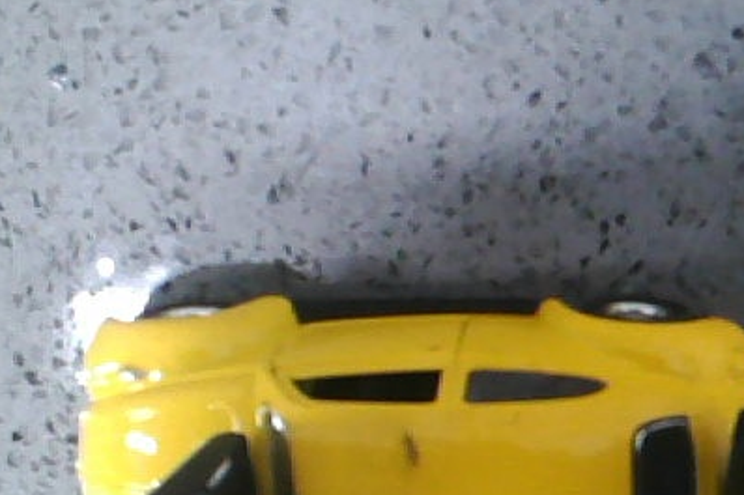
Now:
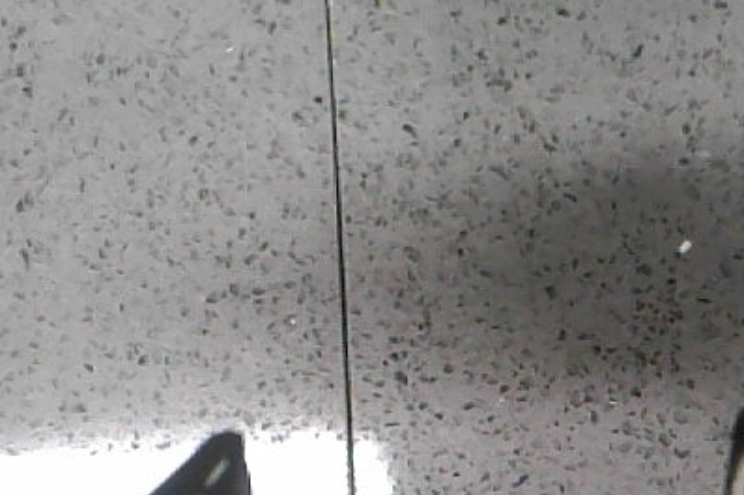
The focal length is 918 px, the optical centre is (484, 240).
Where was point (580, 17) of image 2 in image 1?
out of view
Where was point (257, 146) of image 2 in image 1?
[635, 109]
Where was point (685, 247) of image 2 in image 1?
out of view
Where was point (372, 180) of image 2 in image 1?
out of view
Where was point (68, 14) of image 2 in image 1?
out of view
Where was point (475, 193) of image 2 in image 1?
out of view
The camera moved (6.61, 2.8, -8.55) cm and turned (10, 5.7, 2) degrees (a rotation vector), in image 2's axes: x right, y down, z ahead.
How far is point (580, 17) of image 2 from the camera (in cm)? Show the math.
Match in image 1: out of view, so can't triangulate
Depth ≈ 23.8 cm
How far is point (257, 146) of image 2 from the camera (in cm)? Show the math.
Match in image 1: (635, 109)
Lens distortion: small
Corrected for the turn = (635, 109) rotated by (-10, -5.7, -2) degrees = (539, 267)
Disparity in x = 539 - 257 = 282 px
Pixels from centre = 539 - 484 = 55 px
Depth = (focal length * move right - pixels from centre * move ahead) / disparity = (918 * 6.61 - 55 * (-8.55)) / 282 = (6067.98 - (-470.25)) / 282 = 6538.23 / 282 = 23.2 cm
